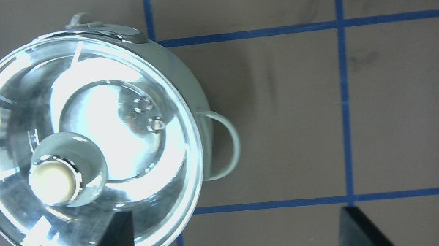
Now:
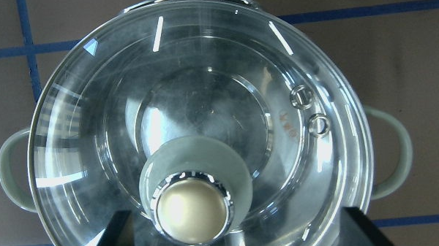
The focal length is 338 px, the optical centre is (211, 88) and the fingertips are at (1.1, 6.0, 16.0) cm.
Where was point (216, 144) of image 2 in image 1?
[87, 139]
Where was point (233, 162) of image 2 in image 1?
[97, 151]
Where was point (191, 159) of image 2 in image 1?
[63, 147]
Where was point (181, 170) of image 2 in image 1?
[53, 154]
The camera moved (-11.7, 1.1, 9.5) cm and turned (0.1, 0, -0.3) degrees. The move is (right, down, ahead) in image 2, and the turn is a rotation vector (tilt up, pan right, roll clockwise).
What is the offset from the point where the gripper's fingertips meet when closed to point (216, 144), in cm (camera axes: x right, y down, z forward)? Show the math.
Same point in image 1: (87, 139)
Lens distortion: small
Without the rotation = (87, 139) rotated by (-0.1, 0, 0.3) degrees = (87, 139)
Disparity in x = 87 - 216 = -129 px
Pixels from centre = 87 - 211 = -124 px
Depth = (focal length * move right - pixels from centre * move ahead) / disparity = (338 * (-11.7) - (-124) * 9.5) / (-129) = (-3954.6 - (-1178)) / (-129) = -2776.6 / (-129) = 21.5 cm
Right of the camera = (x - centre x) * depth / focal length = (216 - 211) * 21.5 / 338 = 0.3 cm
Down from the camera = (y - centre y) * depth / focal length = (144 - 88) * 21.5 / 338 = 3.6 cm
Offset = (right, down, depth) - fingertips = (0.3, 3.6, 21.5) - (1.1, 6.0, 16.0) = (-0.8, -2.4, 5.5) cm
Between the fingers? no
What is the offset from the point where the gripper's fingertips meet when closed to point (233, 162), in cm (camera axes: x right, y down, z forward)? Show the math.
Same point in image 1: (97, 151)
Lens distortion: small
Without the rotation = (97, 151) rotated by (-0.1, 0, 0.3) degrees = (97, 151)
Disparity in x = 97 - 233 = -136 px
Pixels from centre = 97 - 211 = -114 px
Depth = (focal length * move right - pixels from centre * move ahead) / disparity = (338 * (-11.7) - (-114) * 9.5) / (-136) = (-3954.6 - (-1083)) / (-136) = -2871.6 / (-136) = 21.1 cm
Right of the camera = (x - centre x) * depth / focal length = (233 - 211) * 21.1 / 338 = 1.4 cm
Down from the camera = (y - centre y) * depth / focal length = (162 - 88) * 21.1 / 338 = 4.6 cm
Offset = (right, down, depth) - fingertips = (1.4, 4.6, 21.1) - (1.1, 6.0, 16.0) = (0.3, -1.4, 5.1) cm
Between the fingers? no
